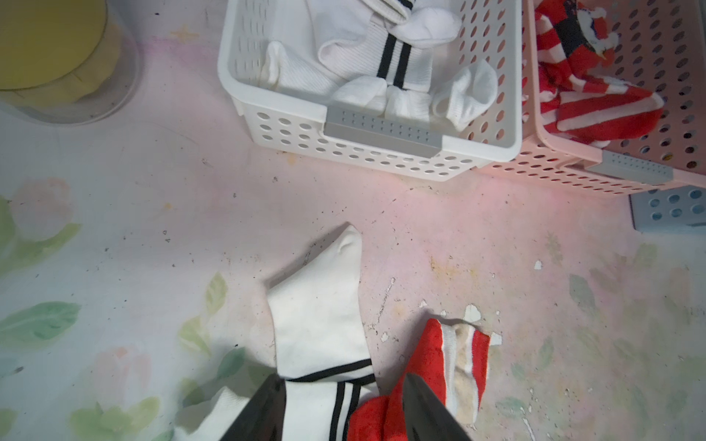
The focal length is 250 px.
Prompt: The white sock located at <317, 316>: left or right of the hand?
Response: left

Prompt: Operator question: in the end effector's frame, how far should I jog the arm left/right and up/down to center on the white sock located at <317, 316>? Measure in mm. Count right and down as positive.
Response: (-24, 66)

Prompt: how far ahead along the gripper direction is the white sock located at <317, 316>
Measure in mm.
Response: 98

